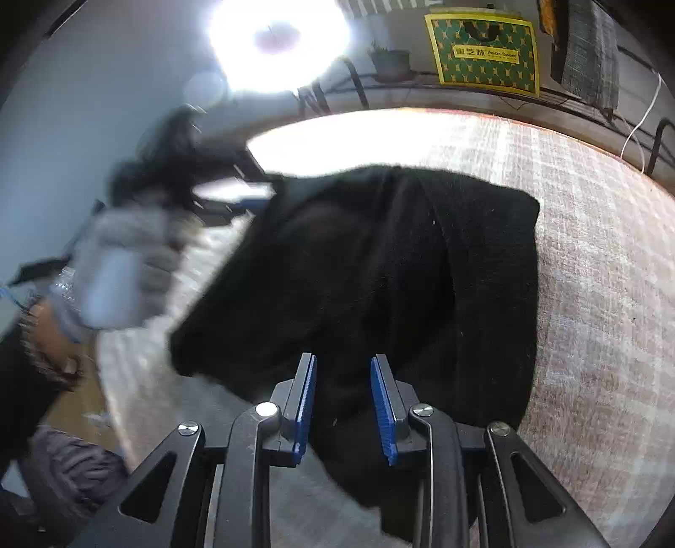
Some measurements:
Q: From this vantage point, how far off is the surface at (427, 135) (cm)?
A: 24.6 centimeters
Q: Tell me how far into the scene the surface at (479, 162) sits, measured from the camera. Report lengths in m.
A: 0.199 meters
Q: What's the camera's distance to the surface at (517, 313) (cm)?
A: 12.8 centimeters
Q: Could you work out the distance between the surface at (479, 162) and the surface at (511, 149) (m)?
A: 0.053 meters
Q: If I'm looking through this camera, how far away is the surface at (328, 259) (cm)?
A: 18.7 centimeters
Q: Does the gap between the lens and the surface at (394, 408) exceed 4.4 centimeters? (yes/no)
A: yes
